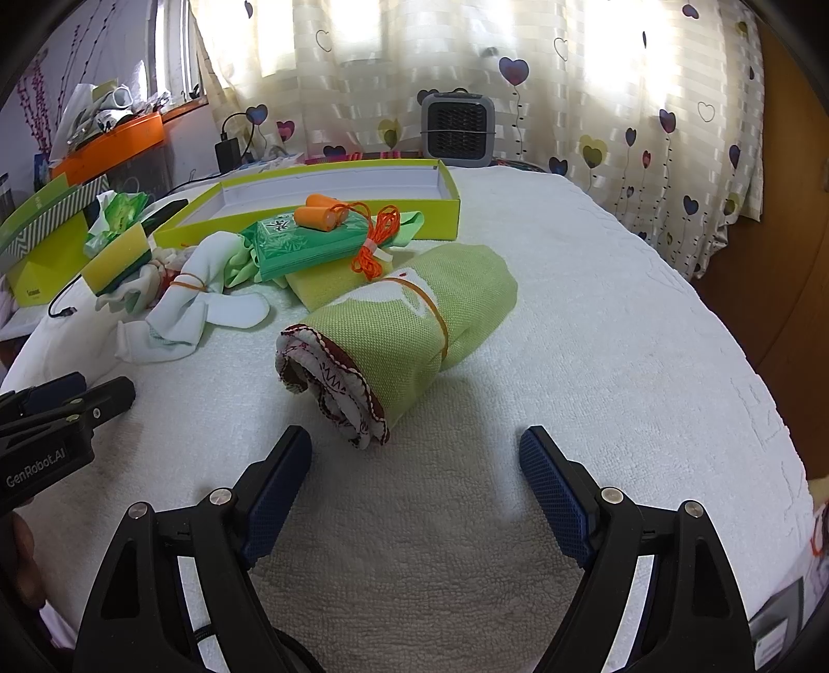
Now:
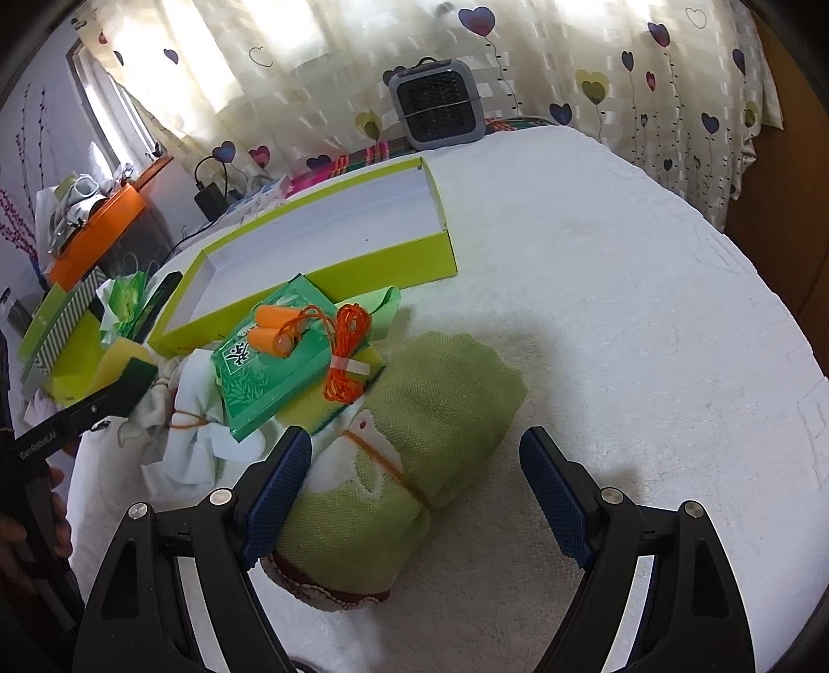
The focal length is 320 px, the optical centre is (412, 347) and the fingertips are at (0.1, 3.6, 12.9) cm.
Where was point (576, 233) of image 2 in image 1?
[556, 238]
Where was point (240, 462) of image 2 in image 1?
[232, 326]
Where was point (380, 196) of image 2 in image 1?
[395, 181]
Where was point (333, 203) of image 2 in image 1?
[354, 175]
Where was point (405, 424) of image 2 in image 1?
[442, 279]
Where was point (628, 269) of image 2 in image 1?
[592, 266]
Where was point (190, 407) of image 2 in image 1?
[199, 272]
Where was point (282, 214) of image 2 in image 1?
[304, 172]
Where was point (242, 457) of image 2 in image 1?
[237, 322]
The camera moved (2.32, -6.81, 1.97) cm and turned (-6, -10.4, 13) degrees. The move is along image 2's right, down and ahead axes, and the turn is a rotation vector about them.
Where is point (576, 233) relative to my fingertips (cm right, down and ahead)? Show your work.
Match in image 1: (556, 238)
Lens distortion: too large to triangulate
Depth by eye ~ 18.5 cm
Right of the camera ~ 11.1 cm
Down from the camera ~ -7.7 cm
Offset = (right, down, depth) - fingertips = (11.1, -7.7, 18.5) - (0.1, 3.6, 12.9) = (11.0, -11.3, 5.6) cm
Between the fingers? no
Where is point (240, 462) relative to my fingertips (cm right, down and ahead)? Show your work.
Match in image 1: (232, 326)
Lens distortion: too large to triangulate
Depth by eye ~ 14.2 cm
Right of the camera ~ -9.0 cm
Down from the camera ~ 6.0 cm
Offset = (right, down, depth) - fingertips = (-9.0, 6.0, 14.2) - (0.1, 3.6, 12.9) = (-9.1, 2.4, 1.3) cm
Between the fingers? no
